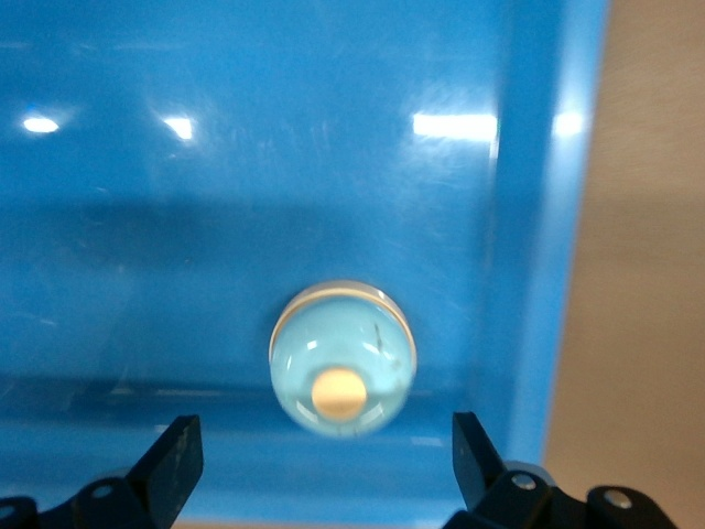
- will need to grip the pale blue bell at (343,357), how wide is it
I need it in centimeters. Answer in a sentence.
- The real-world width of the pale blue bell at (343,357) is close to 6.2 cm.
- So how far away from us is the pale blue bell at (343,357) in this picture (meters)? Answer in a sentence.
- The pale blue bell at (343,357) is at a depth of 0.161 m.
